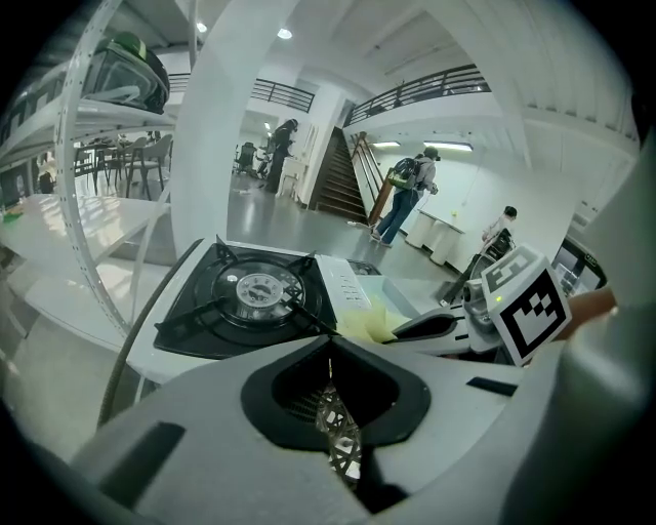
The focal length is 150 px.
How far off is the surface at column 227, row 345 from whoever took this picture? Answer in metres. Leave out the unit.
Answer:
0.13
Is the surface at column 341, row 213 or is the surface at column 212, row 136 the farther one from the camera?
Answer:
surface at column 341, row 213
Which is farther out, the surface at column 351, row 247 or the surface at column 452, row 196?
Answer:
surface at column 452, row 196
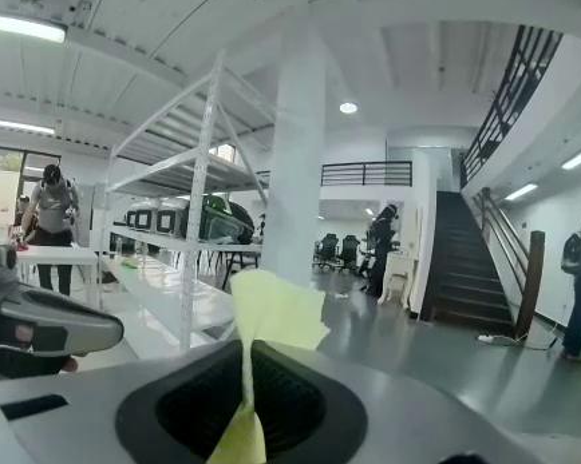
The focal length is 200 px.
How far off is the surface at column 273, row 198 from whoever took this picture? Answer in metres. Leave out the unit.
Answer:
1.13
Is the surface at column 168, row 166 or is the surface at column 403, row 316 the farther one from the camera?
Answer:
surface at column 403, row 316
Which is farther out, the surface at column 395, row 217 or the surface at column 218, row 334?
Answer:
surface at column 395, row 217
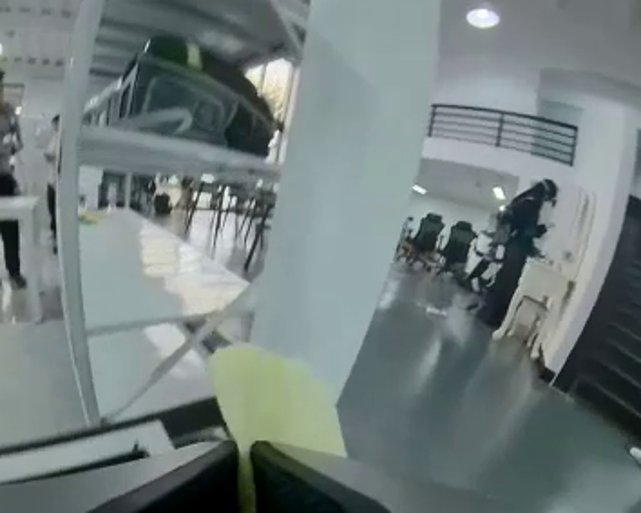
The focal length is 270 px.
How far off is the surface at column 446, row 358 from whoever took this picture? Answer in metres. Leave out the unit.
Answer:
1.99
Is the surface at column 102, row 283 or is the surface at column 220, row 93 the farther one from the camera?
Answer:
surface at column 102, row 283
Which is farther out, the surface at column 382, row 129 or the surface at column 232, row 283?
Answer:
surface at column 232, row 283
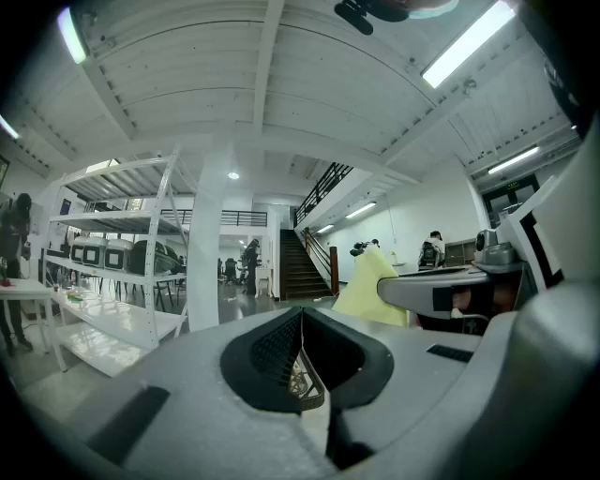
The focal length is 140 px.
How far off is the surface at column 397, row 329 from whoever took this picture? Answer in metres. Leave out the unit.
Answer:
0.06
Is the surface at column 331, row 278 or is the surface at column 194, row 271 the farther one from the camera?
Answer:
surface at column 331, row 278
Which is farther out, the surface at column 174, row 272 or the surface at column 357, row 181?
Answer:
surface at column 357, row 181
